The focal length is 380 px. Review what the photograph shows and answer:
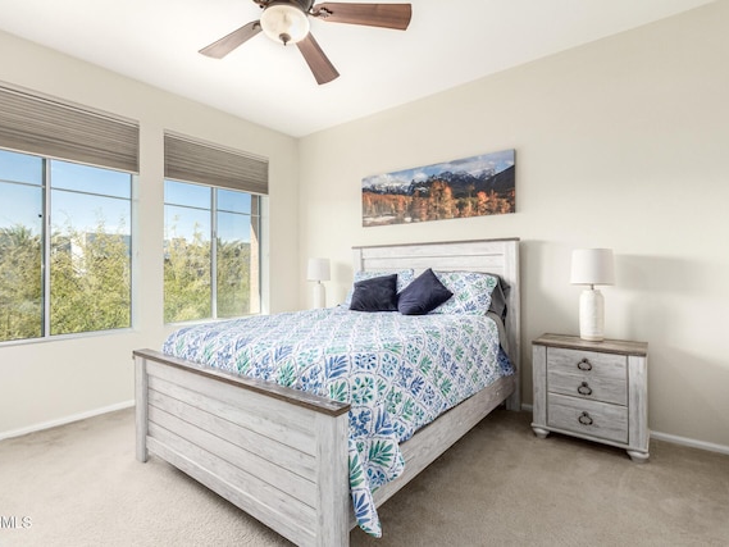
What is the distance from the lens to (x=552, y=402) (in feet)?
8.67

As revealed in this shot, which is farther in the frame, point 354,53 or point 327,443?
point 354,53

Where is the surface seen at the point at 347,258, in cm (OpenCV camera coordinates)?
(-20, -18, 446)

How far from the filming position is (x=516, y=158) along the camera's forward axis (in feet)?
10.8

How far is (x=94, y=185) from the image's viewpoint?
3.25 metres

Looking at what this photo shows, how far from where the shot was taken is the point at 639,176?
9.16ft

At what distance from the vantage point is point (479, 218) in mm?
3505

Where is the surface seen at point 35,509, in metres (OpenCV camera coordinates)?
(-1.62, 1.16, 1.83)

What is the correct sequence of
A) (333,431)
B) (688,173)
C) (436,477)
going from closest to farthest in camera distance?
(333,431), (436,477), (688,173)

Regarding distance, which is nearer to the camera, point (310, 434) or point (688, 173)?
point (310, 434)

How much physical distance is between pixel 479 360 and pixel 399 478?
112cm

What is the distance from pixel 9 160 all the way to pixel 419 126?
11.3 ft

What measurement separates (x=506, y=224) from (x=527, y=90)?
112 centimetres

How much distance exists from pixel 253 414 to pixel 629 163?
3.01 meters

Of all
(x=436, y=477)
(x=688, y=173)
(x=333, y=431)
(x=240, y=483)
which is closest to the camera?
(x=333, y=431)

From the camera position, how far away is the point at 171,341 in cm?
232

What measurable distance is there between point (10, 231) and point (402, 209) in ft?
10.8

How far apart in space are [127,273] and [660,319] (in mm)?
4267

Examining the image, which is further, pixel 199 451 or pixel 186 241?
pixel 186 241

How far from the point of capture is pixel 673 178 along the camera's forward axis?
106 inches

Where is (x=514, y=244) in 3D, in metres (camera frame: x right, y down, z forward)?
(1.23, -0.24, 3.21)

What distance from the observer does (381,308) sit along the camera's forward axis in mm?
3300

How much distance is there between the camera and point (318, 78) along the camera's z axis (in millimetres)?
2576
